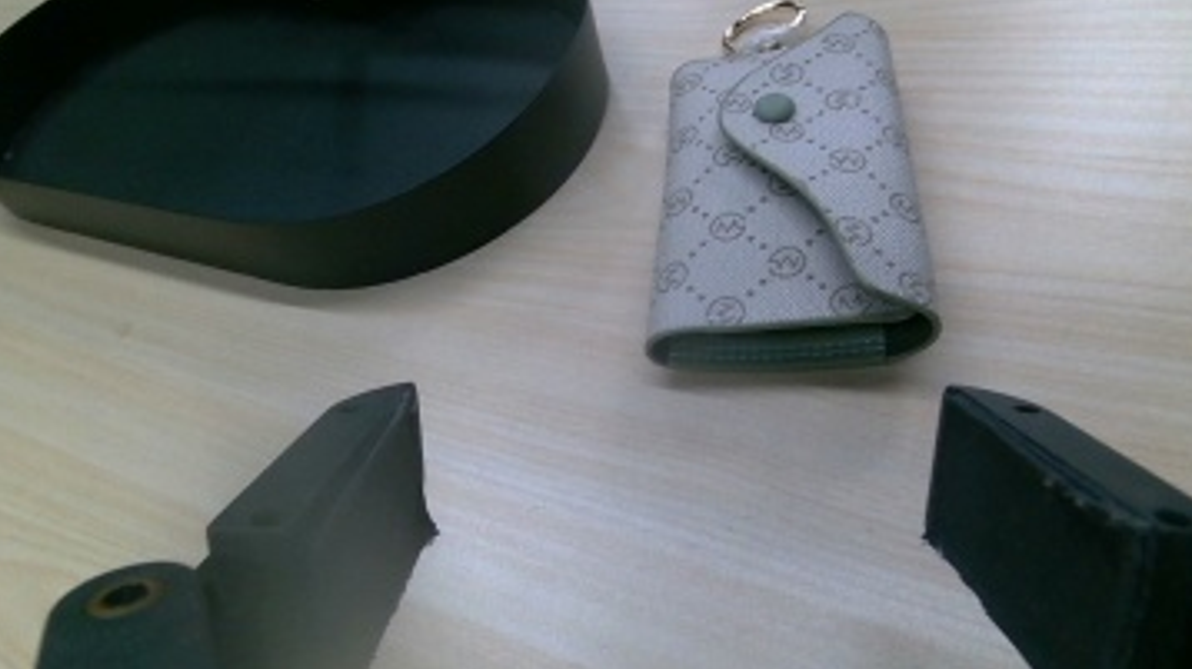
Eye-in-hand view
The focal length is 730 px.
(1) Would the grey pouch get closer to the centre if the camera's view shifted right?
Solution: yes
(2) Suppose the picture is drawn on a screen starting at its bottom row. Which shows up first, the grey pouch or the round grey snap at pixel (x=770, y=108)?
Solution: the grey pouch
